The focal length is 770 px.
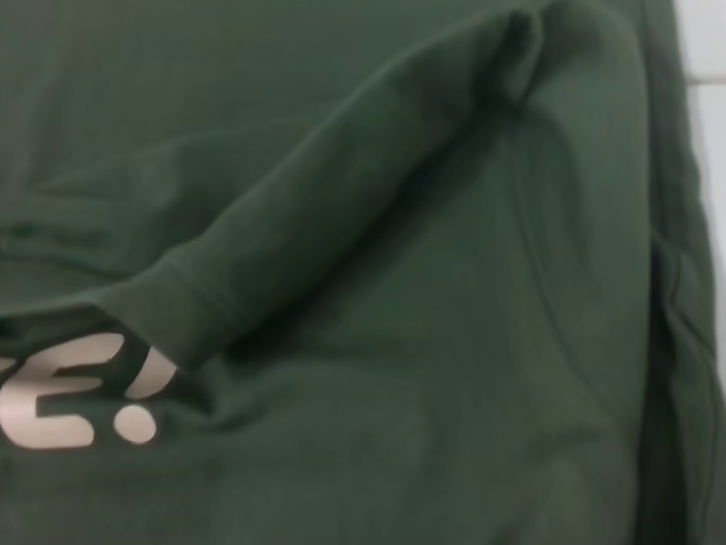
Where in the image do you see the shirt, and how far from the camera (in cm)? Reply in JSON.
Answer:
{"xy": [483, 374], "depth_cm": 23.1}

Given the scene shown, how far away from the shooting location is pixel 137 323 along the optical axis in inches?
9.10

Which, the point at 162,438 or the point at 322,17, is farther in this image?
the point at 322,17

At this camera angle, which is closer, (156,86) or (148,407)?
(148,407)

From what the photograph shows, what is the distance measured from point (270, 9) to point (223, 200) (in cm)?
11.0

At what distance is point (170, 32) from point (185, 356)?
194 mm

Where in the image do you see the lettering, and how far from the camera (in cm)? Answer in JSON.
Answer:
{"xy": [46, 431], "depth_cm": 25.4}

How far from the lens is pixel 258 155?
0.307 meters

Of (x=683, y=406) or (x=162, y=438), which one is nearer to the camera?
(x=683, y=406)

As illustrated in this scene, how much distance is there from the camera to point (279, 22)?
35.0 centimetres

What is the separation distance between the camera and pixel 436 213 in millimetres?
265

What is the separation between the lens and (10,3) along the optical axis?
16.29 inches

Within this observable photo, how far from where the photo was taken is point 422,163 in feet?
0.871

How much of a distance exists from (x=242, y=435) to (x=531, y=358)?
3.60 inches

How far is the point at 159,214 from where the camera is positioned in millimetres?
302

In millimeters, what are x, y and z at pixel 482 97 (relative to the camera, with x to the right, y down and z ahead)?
(41, -60, 268)

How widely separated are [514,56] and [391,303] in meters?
0.094

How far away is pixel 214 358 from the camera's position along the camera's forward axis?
259 mm

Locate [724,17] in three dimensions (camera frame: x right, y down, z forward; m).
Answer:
(0.134, -0.095, 0.289)
